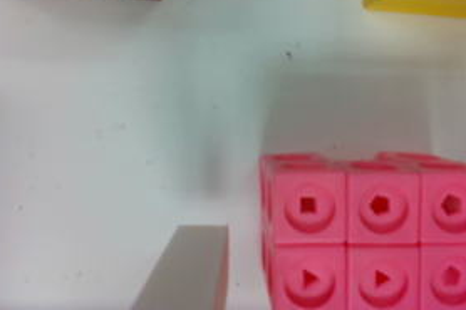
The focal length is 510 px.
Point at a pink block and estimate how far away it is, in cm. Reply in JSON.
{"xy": [383, 272], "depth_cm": 14.0}
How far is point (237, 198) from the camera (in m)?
0.17
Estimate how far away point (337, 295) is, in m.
0.14
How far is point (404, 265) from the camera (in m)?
0.14
